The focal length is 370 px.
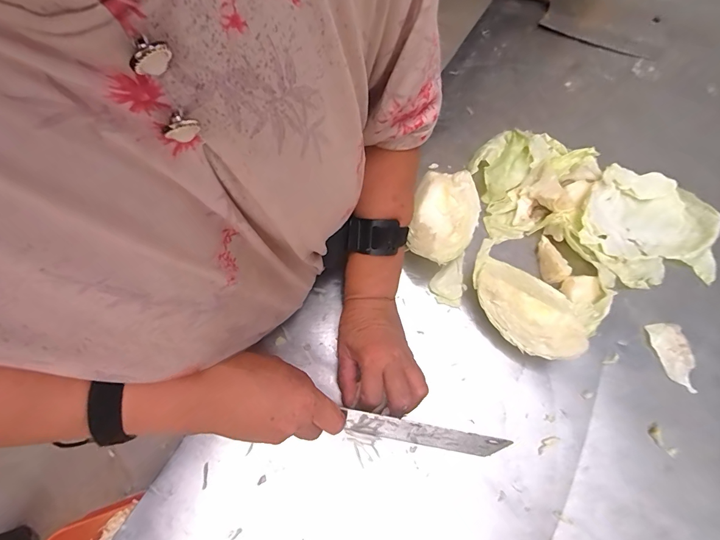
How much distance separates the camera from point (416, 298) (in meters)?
0.453

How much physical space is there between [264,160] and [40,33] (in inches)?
3.54

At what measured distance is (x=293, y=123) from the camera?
18.5 cm

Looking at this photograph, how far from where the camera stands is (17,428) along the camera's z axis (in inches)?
9.67

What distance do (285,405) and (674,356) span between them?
43.9 centimetres

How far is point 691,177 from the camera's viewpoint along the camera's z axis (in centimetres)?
54.8

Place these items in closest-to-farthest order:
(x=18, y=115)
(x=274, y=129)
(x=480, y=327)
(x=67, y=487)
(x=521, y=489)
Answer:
1. (x=18, y=115)
2. (x=274, y=129)
3. (x=521, y=489)
4. (x=480, y=327)
5. (x=67, y=487)

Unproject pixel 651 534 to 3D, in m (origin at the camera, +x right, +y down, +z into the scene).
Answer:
(0.283, 0.257, 0.363)

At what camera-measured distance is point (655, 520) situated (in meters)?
0.368

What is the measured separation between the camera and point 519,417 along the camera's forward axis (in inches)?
15.93

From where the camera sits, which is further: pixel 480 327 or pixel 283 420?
pixel 480 327

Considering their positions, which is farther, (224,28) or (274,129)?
(274,129)

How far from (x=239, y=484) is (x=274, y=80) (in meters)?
0.378

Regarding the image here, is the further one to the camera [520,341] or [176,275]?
[520,341]

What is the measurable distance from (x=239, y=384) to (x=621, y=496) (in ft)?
1.287

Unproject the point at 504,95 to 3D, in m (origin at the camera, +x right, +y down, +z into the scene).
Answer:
(0.220, -0.266, 0.569)

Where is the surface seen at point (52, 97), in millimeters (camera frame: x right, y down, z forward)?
(-101, -57, 123)

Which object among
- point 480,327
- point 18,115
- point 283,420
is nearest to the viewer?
point 18,115

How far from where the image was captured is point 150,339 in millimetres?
212

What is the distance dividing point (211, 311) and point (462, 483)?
0.314 m

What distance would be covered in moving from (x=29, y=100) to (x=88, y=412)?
22.2 centimetres

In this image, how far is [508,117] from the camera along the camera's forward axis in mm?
543

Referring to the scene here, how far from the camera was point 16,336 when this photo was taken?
0.546 feet
